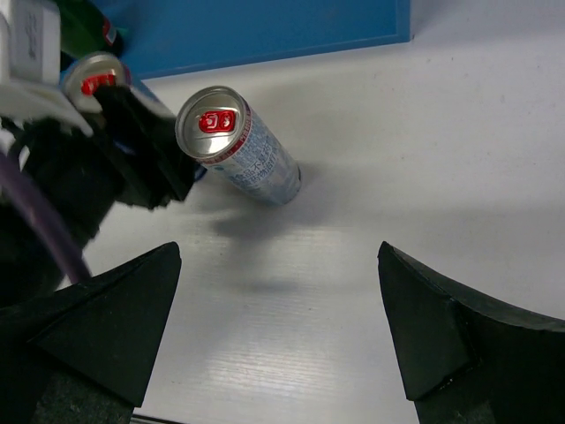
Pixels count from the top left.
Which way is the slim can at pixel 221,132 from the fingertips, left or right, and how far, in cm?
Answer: 3.9 to the left
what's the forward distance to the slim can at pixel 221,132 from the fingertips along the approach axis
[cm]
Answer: 9.7
